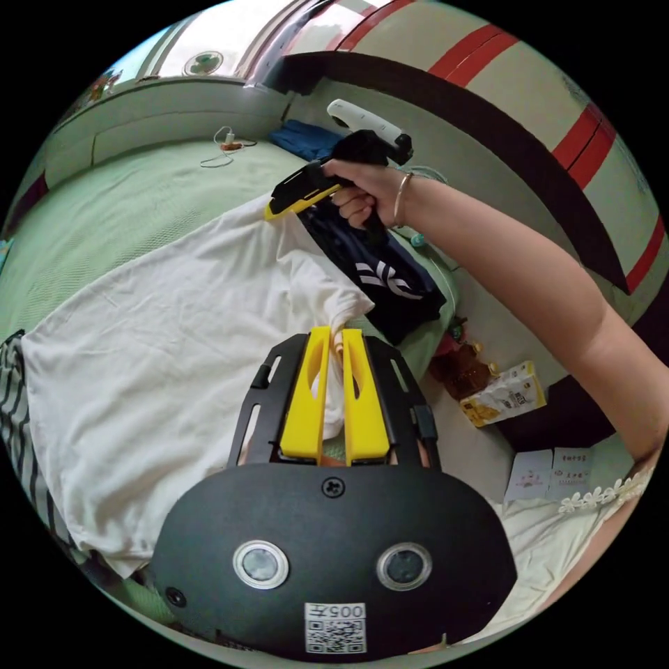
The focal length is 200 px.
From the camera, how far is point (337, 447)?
0.730 ft

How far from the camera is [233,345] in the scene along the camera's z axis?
0.214m

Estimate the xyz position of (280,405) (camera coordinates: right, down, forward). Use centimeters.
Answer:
(-2.3, 2.7, 7.5)

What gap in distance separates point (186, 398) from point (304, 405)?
0.566 feet

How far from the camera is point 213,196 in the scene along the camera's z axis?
13.37 inches

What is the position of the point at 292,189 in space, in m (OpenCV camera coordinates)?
(-0.063, -0.209, 0.222)

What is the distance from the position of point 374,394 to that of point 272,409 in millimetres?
43

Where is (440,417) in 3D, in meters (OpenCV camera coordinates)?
(0.620, 0.464, 1.021)

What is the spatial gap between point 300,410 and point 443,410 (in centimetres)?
126.0

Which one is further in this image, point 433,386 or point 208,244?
point 433,386

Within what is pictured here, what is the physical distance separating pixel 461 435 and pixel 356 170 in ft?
4.670

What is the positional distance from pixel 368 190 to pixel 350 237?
0.131 meters

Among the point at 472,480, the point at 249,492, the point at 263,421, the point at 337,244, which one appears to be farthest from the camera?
the point at 472,480

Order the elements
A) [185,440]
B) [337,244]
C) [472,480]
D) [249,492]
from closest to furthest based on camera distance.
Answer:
1. [249,492]
2. [185,440]
3. [337,244]
4. [472,480]

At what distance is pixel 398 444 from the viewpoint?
64mm

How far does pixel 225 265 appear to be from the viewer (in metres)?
0.263

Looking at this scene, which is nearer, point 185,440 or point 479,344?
point 185,440

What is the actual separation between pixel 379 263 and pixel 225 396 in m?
0.304

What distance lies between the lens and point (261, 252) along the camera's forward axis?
0.290 m

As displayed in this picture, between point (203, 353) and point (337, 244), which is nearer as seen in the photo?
point (203, 353)

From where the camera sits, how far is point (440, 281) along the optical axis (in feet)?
2.032

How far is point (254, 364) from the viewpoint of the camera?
21.4 centimetres

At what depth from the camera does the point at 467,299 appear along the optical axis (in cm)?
91.7
